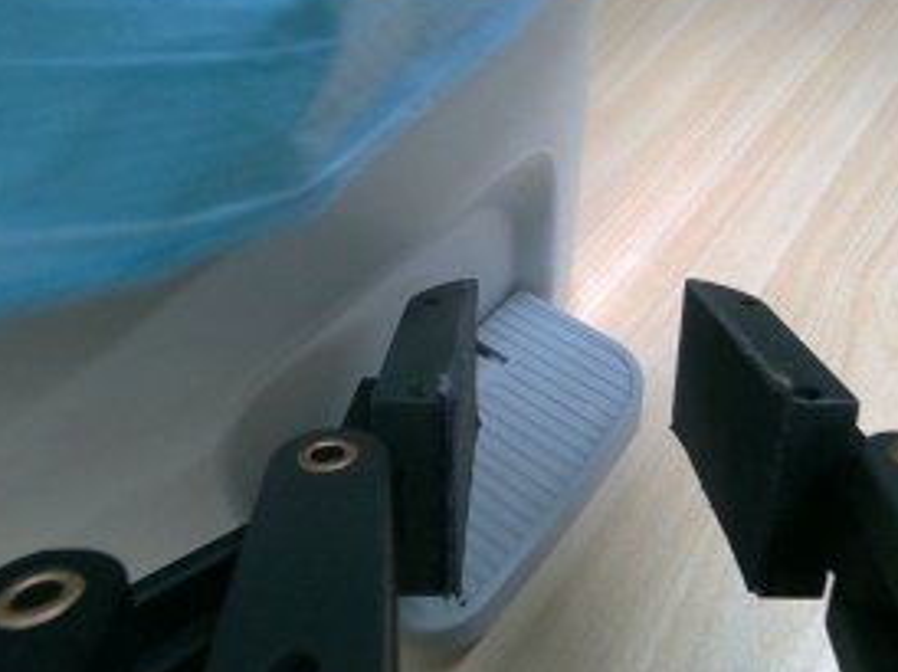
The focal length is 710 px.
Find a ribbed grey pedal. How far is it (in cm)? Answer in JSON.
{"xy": [552, 391], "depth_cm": 13.8}
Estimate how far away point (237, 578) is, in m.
0.053
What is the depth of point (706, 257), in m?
0.201
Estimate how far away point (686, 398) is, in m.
0.098
